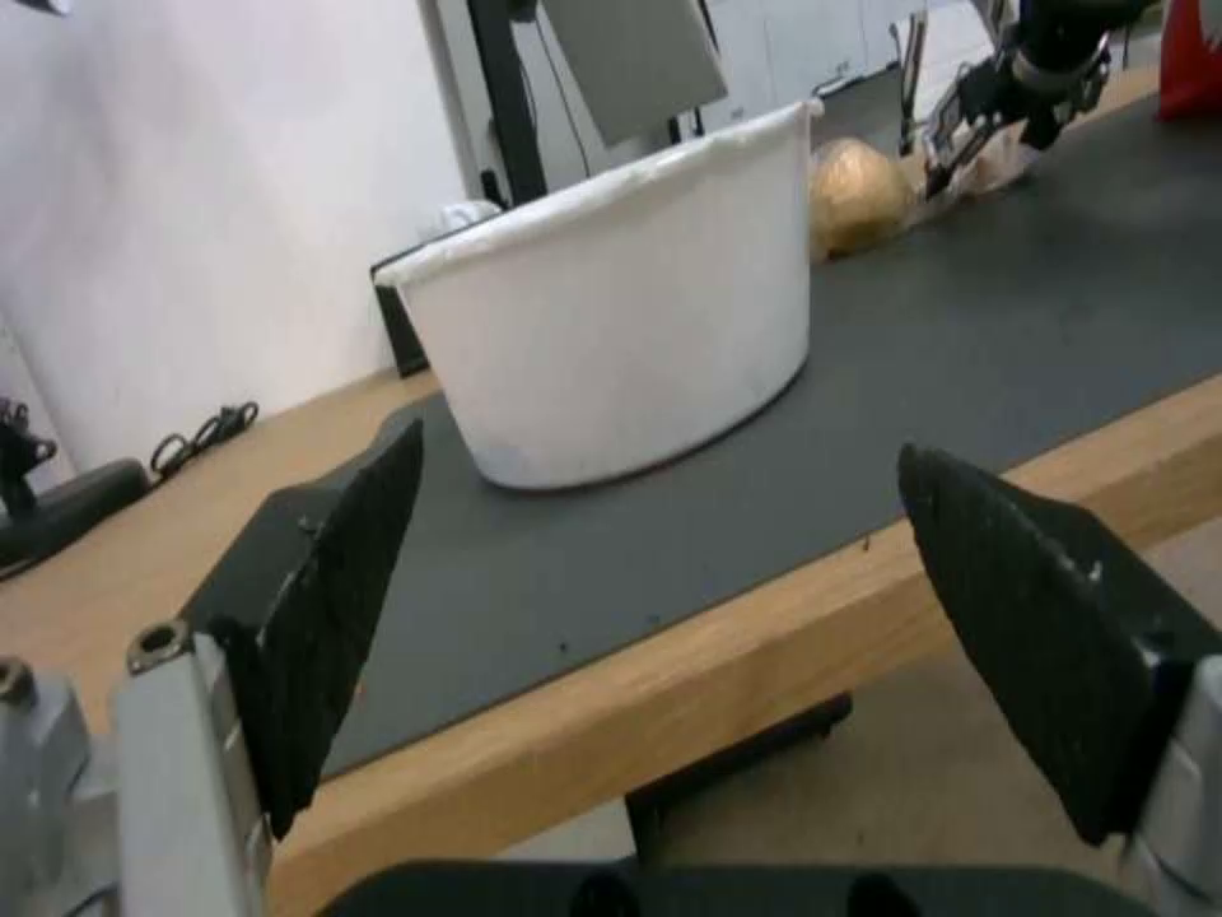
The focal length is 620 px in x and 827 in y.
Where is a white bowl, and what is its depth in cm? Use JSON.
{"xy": [609, 322], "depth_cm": 23.7}
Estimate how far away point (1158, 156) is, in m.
0.415
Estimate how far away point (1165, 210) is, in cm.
32.6
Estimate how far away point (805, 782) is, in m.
1.093
